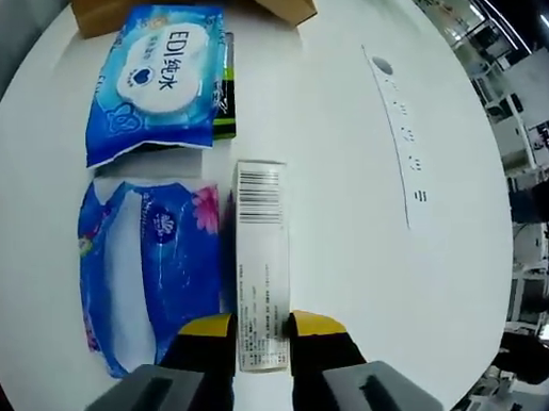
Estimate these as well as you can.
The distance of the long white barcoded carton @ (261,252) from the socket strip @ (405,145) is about 24.5 cm.
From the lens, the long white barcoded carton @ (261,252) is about 11.0 cm away.
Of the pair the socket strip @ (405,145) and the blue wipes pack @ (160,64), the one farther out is the socket strip.
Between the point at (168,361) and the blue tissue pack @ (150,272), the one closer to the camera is the point at (168,361).
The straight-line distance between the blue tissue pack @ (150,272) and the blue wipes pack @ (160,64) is 16.0 cm.
